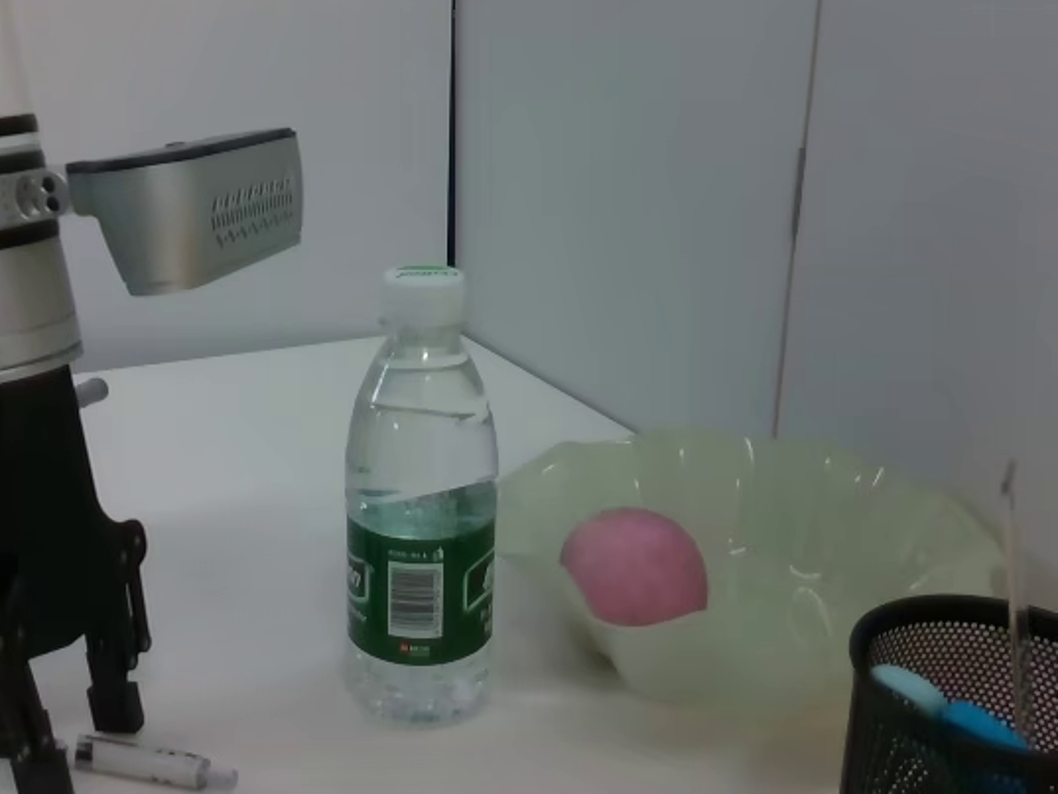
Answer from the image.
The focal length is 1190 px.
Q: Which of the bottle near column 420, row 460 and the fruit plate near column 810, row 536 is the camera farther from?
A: fruit plate
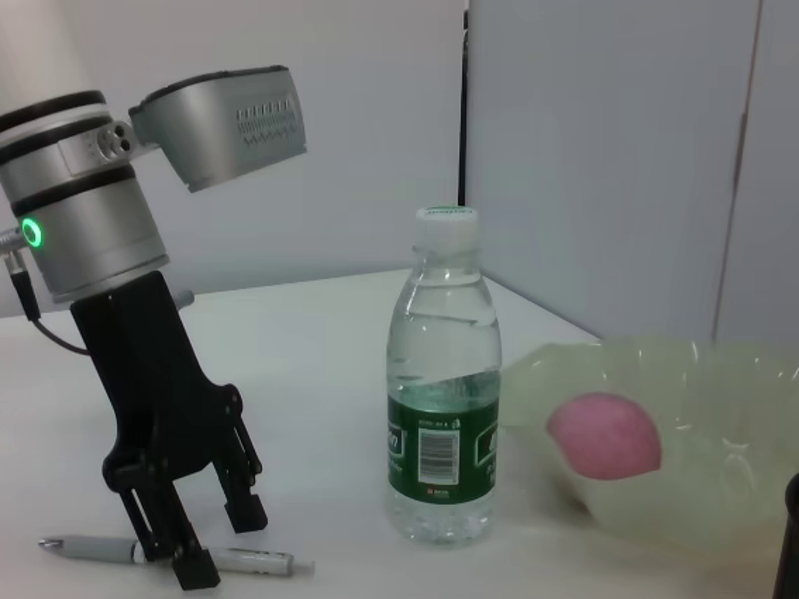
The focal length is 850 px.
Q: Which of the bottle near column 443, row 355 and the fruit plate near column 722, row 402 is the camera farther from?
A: fruit plate
